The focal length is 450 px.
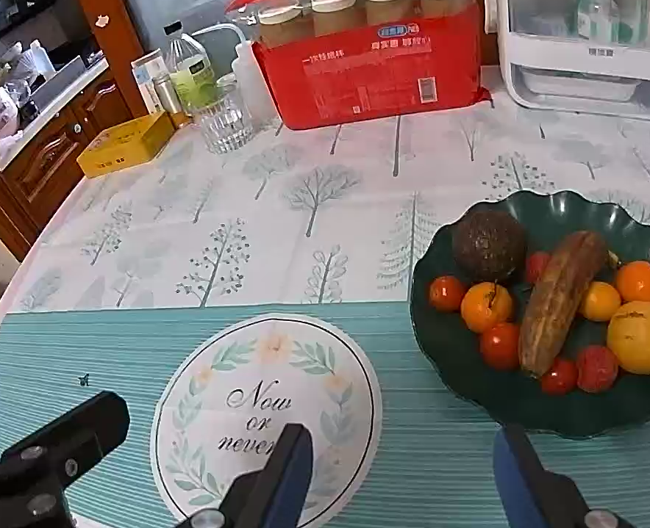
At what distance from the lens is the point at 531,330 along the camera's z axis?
0.873ft

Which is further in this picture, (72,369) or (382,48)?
(382,48)

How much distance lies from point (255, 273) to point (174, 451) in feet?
0.63

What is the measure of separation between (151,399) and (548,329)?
1.115 ft

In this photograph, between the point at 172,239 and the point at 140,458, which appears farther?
the point at 172,239

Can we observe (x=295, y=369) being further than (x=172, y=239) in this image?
No

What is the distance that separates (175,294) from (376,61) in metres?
0.37

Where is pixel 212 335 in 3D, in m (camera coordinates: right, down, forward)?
(-0.108, 0.065, 0.413)

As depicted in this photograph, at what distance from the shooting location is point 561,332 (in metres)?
0.26

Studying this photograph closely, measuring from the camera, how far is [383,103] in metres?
0.59

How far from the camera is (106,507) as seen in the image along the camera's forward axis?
0.32 meters

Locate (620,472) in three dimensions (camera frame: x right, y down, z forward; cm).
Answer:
(19.2, 13.6, 22.5)

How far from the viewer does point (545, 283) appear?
278 millimetres

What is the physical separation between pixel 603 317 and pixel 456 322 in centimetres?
11.5

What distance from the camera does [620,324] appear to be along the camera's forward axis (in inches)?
9.95

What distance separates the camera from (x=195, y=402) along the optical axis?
0.37 metres

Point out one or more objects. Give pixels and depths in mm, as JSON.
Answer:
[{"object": "red package", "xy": [378, 69], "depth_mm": 545}, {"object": "browned banana", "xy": [558, 305], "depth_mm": 265}, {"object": "white cabinet", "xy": [593, 32], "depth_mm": 428}, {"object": "dark round fruit", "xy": [489, 246], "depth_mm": 323}]

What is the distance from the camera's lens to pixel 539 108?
53.8 cm
